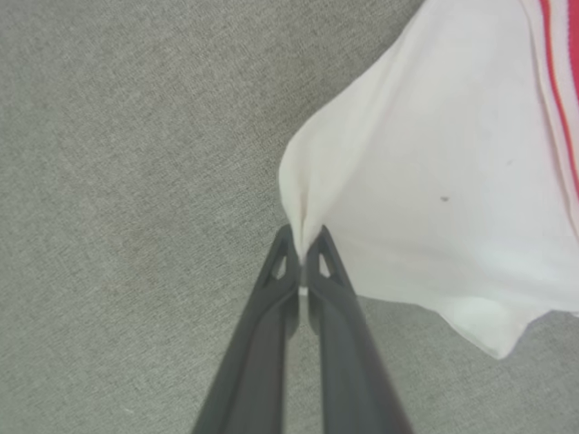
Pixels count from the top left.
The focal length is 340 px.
What's the distance between the white sleeve at <432, 199> and the point at <516, 381>, in centimeters?

9.8 cm.

Can you tell how far the white sleeve at <432, 199> is from the camera, in centimeters?

13.2 cm.

Give the 3D distance separating the point at <412, 189> and the point at <268, 64>. Report lengths in centimeters.

8.4 cm.

Range to the point at <412, 189>, in centimeters?

13.3 cm.

